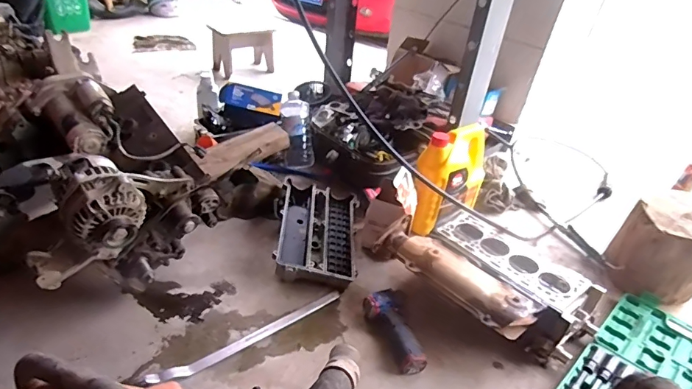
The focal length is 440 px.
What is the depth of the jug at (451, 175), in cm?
122.3
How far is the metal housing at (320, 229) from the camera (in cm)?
119.9
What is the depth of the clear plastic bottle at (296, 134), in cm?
148.3
